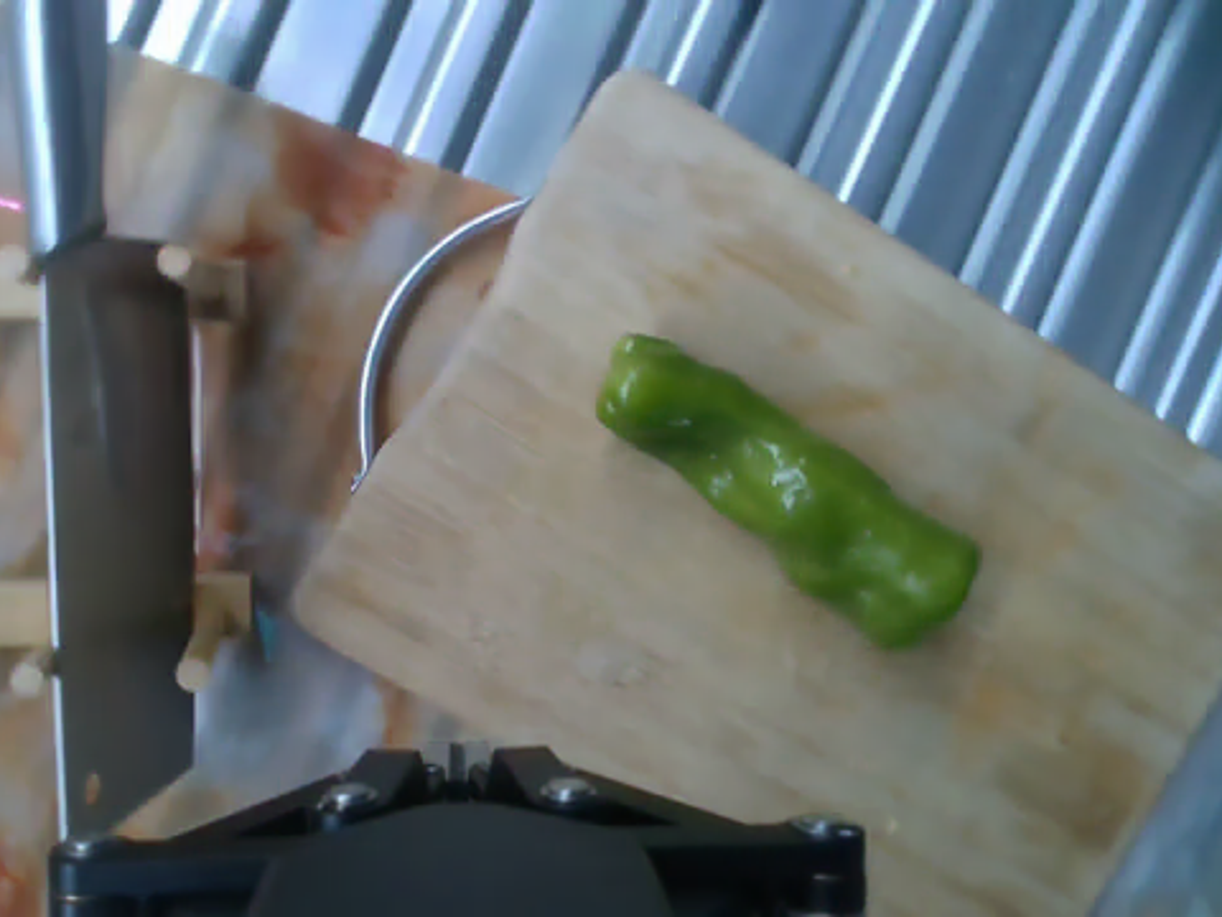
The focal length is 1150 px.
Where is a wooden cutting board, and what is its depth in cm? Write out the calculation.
Position in the image: (533, 582)
Endpoints: (463, 346), (1166, 772)
Size in pixels = √((1166 − 463)² + (772 − 346)²) = 822 px
Physical size ≈ 32.7 cm
Depth = focal length × physical size / size in pixels = 1150 × 32.7 / 822 = 45.7 cm
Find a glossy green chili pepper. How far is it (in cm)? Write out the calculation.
Position in the image: (866, 551)
Endpoints: (611, 369), (954, 613)
Size in pixels = √((954 − 611)² + (613 − 369)²) = 421 px
Physical size ≈ 14.0 cm
Depth = focal length × physical size / size in pixels = 1150 × 14.0 / 421 = 38.2 cm
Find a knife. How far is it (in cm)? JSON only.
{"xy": [113, 332], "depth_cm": 34.8}
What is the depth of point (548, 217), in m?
0.410
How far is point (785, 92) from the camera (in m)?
0.437
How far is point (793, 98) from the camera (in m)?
0.437
